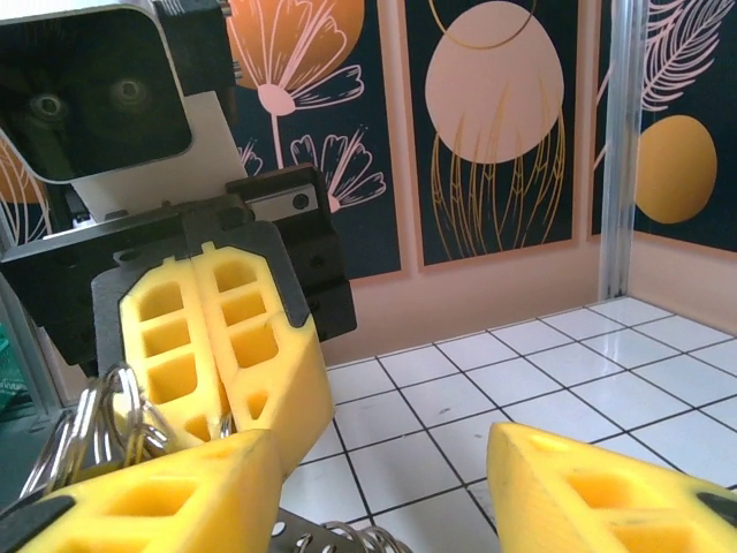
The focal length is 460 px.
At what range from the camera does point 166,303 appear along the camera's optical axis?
12.1 centimetres

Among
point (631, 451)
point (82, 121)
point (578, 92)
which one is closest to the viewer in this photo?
point (82, 121)

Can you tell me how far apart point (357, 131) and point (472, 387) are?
0.422 metres

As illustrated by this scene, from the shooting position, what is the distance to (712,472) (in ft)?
1.431

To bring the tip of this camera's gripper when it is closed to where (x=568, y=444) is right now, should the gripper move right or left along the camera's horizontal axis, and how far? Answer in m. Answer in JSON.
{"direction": "right", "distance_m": 0.032}

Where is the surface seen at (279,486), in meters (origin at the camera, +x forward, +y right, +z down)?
(0.100, -0.020, 0.045)

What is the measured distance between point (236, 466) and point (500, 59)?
815mm

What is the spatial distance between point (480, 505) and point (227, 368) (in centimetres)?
40.4

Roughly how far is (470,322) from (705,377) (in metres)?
0.365

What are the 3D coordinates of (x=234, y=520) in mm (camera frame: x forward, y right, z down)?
(72, -21, 38)

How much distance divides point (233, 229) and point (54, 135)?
0.156 feet

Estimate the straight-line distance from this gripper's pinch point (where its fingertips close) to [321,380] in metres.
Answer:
0.028

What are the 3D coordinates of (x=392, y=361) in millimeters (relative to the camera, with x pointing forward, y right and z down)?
(720, 38, 126)

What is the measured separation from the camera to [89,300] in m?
0.140

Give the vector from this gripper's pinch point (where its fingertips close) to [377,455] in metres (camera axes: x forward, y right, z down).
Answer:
(0.421, 0.008, 0.163)

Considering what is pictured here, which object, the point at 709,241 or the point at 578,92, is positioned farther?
the point at 578,92

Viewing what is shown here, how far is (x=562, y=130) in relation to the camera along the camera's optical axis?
0.808 meters

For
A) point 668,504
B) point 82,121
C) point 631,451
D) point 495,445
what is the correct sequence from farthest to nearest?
1. point 631,451
2. point 82,121
3. point 495,445
4. point 668,504

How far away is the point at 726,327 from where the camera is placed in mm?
718

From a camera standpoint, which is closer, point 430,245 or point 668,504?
point 668,504

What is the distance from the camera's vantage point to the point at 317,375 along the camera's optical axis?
0.113 metres

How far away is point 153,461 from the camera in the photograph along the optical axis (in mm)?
75

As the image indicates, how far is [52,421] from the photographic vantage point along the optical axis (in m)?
0.650

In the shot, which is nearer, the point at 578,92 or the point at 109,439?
the point at 109,439

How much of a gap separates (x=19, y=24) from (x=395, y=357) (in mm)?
669

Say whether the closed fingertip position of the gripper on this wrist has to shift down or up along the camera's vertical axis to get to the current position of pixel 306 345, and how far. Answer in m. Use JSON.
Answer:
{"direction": "up", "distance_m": 0.019}

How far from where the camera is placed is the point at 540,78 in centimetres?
77.1
